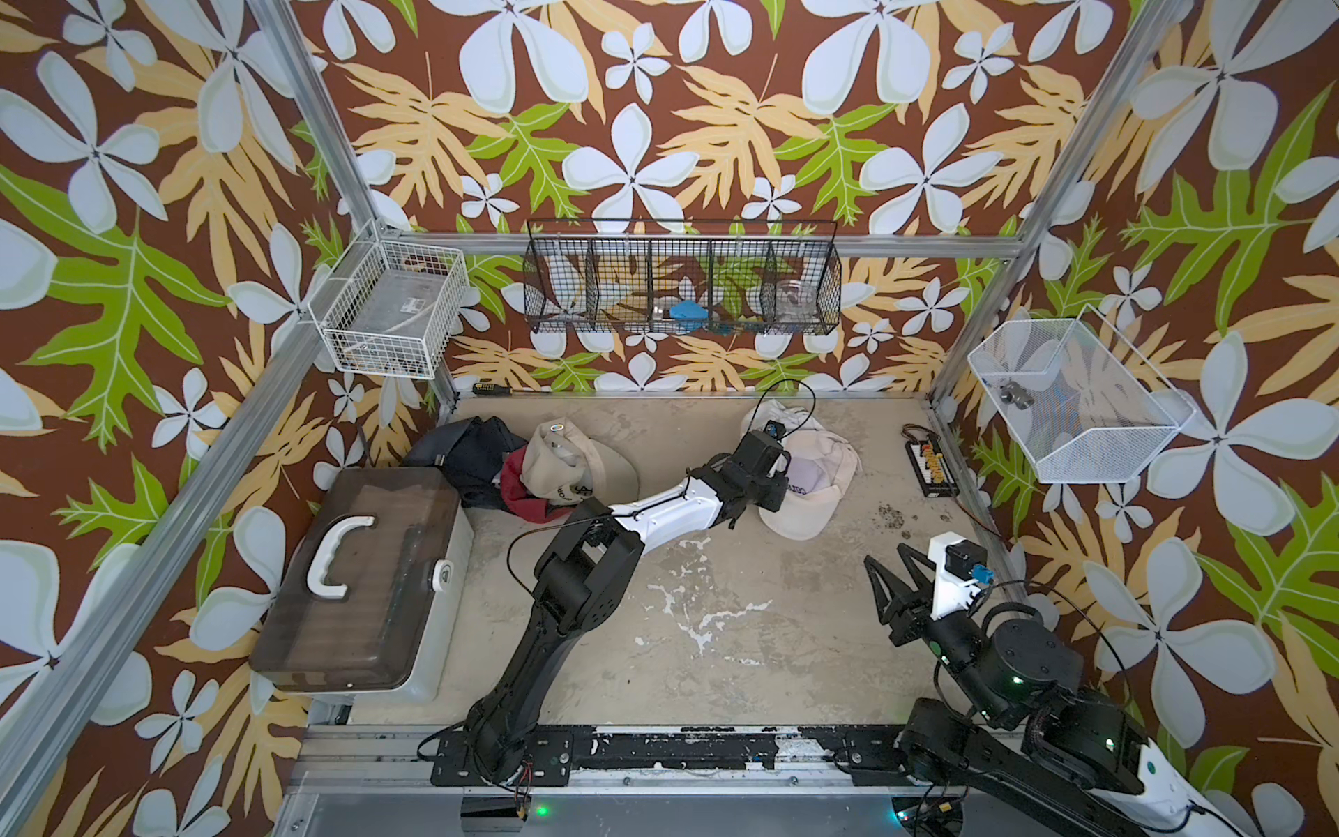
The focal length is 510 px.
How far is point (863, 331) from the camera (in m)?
1.132
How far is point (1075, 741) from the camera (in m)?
0.466
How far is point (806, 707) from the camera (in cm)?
80.9
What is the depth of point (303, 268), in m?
0.774
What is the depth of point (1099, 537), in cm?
79.6
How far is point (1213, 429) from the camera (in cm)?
61.9
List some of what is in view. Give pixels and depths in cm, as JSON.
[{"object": "black baseball cap", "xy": [473, 450], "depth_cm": 102.5}, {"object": "maroon baseball cap", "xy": [528, 507], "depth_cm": 90.2}, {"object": "black base rail", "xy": [872, 755], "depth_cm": 75.4}, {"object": "white wire basket", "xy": [383, 309], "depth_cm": 86.8}, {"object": "black orange device", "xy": [934, 469], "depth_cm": 107.5}, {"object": "small dark object in basket", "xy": [1010, 393], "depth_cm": 86.5}]
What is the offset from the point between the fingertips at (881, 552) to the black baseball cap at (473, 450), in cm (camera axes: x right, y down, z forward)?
-66.1, -12.7, 37.4
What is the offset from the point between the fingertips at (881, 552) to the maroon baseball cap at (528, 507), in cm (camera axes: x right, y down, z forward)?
-51.9, -2.7, 25.1
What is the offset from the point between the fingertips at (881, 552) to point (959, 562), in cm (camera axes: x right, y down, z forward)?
2.3, -1.7, -13.2
